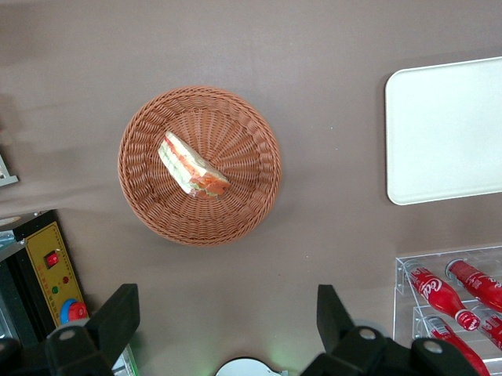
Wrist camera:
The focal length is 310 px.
Width across the basket at x=209, y=117, please.

11.4 inches

I want to know how far the basket at x=209, y=117 is from the camera.

22.3 inches

